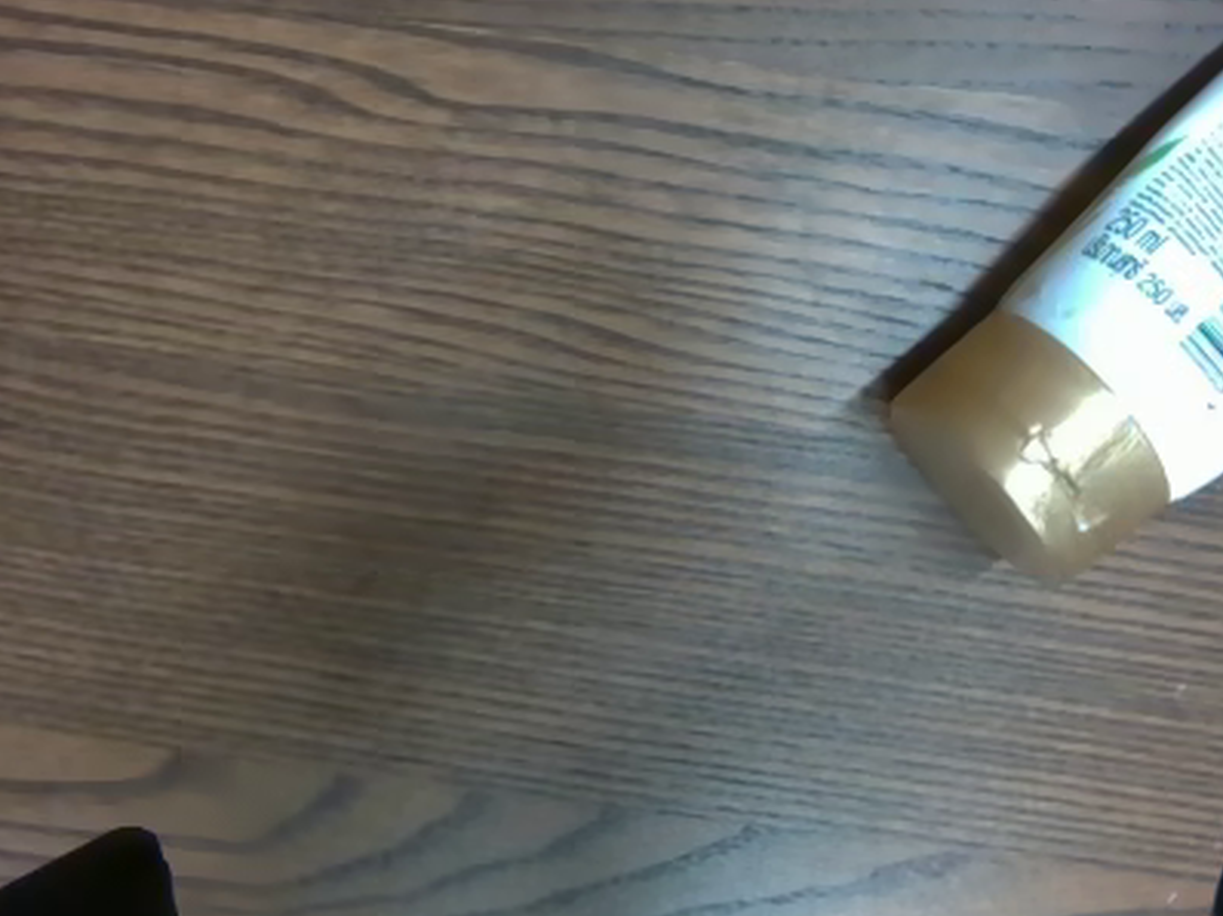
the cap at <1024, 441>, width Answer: 45 millimeters or so.
